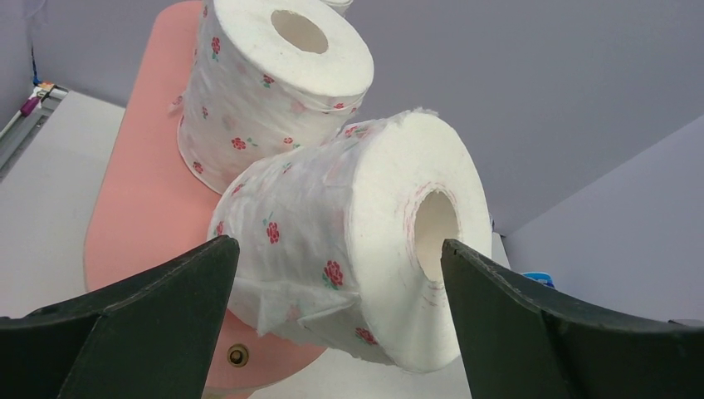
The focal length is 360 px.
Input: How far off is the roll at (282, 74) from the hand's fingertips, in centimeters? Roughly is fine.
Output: 10
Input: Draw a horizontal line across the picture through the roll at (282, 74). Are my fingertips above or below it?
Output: below
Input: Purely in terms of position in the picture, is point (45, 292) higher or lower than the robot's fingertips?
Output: lower
